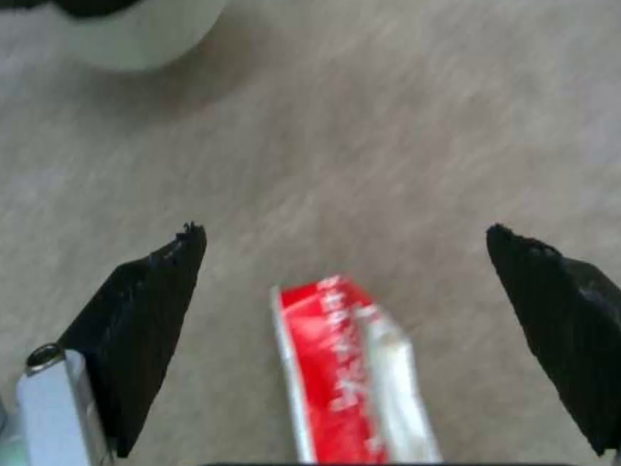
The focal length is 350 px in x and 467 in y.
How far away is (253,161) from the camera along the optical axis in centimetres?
33.8

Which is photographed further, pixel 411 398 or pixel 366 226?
pixel 366 226

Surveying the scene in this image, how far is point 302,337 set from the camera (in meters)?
0.26

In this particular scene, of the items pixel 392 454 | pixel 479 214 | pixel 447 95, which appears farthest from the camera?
pixel 447 95

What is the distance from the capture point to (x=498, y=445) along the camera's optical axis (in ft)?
0.81

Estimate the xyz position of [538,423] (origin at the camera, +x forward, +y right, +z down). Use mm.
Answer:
(252, 171, 107)

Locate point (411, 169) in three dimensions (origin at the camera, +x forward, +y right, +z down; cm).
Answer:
(33.7, 9.8, -4.7)

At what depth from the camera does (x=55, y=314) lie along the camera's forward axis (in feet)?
0.92

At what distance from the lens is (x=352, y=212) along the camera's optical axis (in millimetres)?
318

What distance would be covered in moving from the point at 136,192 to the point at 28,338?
0.12 m

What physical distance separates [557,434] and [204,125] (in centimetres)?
36.3

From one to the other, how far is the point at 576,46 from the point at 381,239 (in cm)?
32.3

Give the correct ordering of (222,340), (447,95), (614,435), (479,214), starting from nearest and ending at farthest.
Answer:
(614,435), (222,340), (479,214), (447,95)

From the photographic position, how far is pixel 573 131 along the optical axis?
0.36m

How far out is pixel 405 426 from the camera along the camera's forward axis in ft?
0.74

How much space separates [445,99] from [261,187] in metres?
0.21

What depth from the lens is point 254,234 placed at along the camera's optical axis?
1.011 feet

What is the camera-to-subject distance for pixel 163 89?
0.37 meters

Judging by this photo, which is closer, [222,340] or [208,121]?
[222,340]

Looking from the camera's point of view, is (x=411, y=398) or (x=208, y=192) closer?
(x=411, y=398)

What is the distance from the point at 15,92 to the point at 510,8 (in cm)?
57.1

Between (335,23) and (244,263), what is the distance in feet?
0.83

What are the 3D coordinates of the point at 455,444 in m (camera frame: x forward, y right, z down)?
(0.246, 0.105, 0.115)
